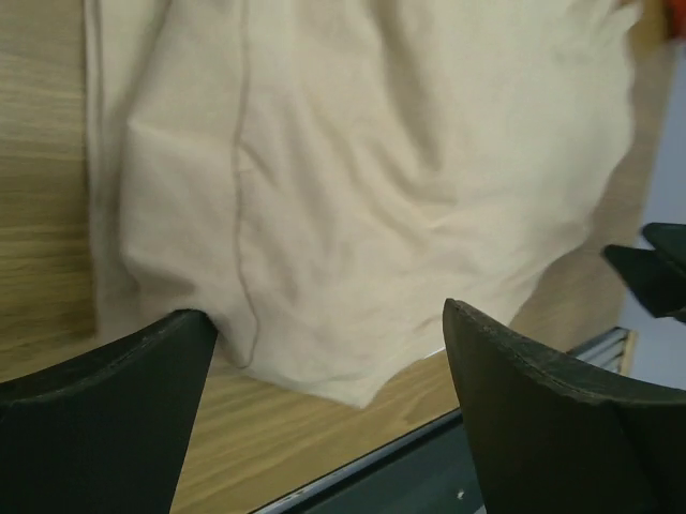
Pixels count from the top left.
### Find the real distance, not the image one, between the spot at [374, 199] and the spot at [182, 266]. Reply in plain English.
Between the spot at [374, 199] and the spot at [182, 266], the distance is 11.3cm.

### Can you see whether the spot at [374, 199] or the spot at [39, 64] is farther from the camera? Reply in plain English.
When the spot at [374, 199] and the spot at [39, 64] are compared by camera distance, the farther is the spot at [374, 199].

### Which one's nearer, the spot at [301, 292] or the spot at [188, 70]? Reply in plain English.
Comparing the spot at [301, 292] with the spot at [188, 70], the nearer to the camera is the spot at [188, 70].

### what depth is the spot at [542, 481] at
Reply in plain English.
The spot at [542, 481] lies at roughly 7.7cm from the camera.

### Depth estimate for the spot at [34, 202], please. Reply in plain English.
Along the camera's viewing axis, the spot at [34, 202] is 14.4cm out.

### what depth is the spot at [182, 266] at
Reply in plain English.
The spot at [182, 266] has a depth from the camera of 16.1cm.

